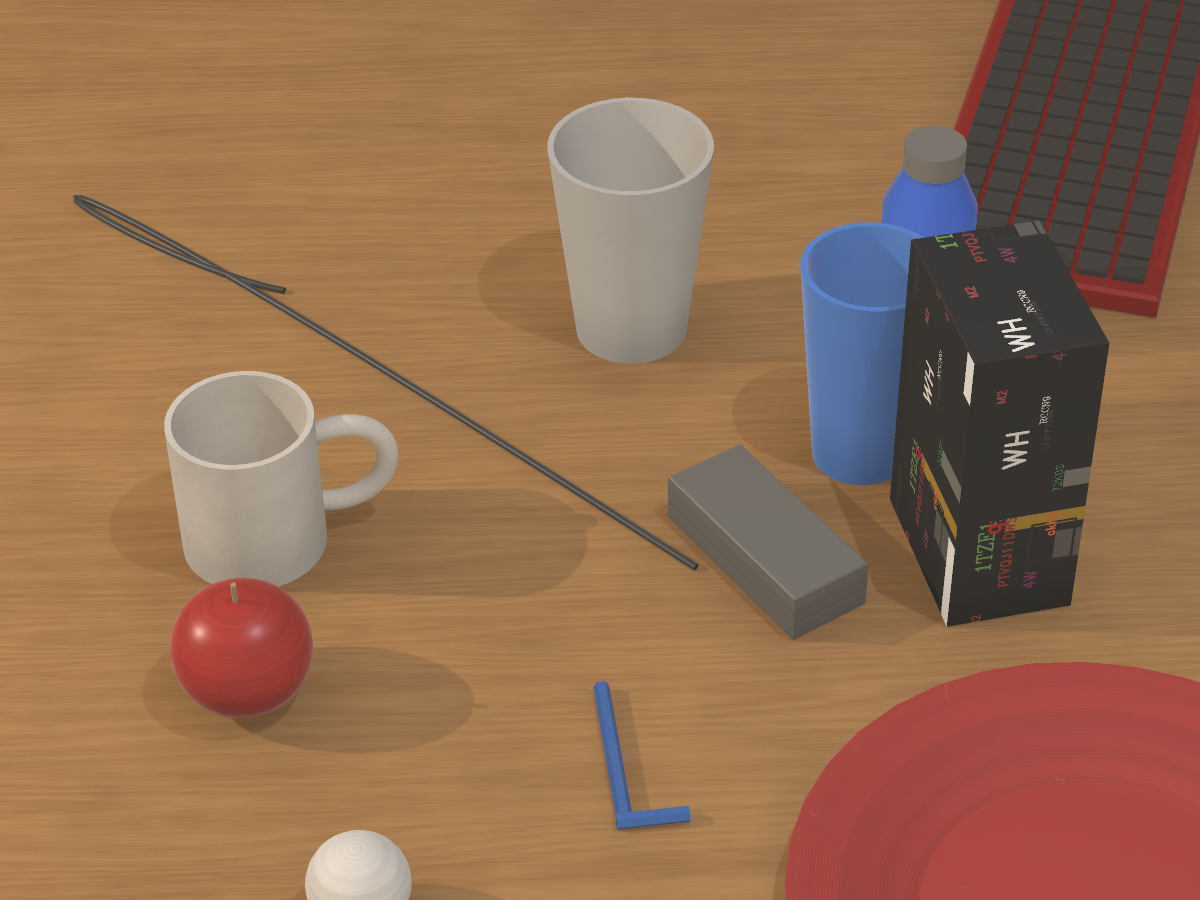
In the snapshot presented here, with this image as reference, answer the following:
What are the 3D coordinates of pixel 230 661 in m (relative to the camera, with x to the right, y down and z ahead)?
(-0.157, 0.090, 1.155)

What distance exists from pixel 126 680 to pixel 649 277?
322 millimetres

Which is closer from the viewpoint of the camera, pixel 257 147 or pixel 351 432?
pixel 351 432

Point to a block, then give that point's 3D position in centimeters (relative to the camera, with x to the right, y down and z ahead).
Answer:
(767,541), at (7.6, 4.2, 123.4)

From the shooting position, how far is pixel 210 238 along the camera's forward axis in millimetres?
1451

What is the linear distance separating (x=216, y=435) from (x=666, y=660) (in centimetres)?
23.7

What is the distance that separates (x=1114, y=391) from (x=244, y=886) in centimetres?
50.7

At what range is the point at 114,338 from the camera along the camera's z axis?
1389 millimetres

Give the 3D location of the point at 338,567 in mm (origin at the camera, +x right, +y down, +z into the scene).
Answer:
(-122, 55, 1263)

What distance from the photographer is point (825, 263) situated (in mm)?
1267

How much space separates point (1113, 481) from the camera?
130.1 cm

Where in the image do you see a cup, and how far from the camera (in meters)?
(855, 346), 1.234 meters

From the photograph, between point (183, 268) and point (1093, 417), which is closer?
point (1093, 417)

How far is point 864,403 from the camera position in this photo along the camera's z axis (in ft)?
4.13

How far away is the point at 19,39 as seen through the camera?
5.237 feet

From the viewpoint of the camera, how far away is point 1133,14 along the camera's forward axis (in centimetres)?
157.4

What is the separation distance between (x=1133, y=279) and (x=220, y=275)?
0.47m

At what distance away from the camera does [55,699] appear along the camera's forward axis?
3.946 feet

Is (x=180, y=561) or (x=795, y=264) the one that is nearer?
(x=180, y=561)
